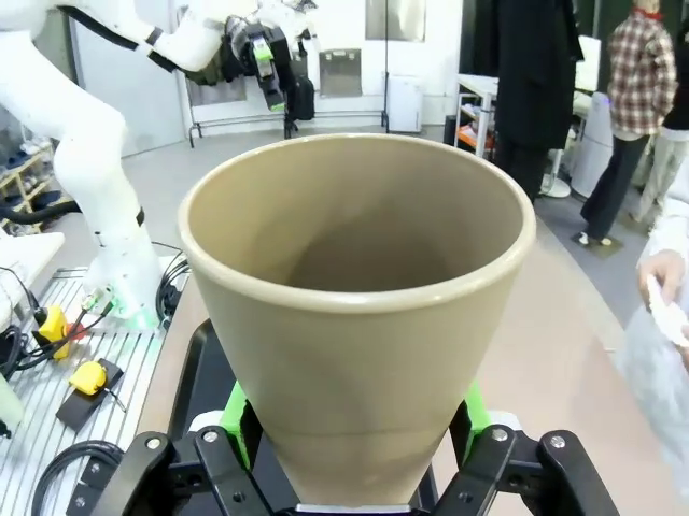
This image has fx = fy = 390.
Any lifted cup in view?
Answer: Yes.
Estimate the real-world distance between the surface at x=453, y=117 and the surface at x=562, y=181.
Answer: 109.2 centimetres.
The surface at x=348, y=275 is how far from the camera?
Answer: 13.9 centimetres.
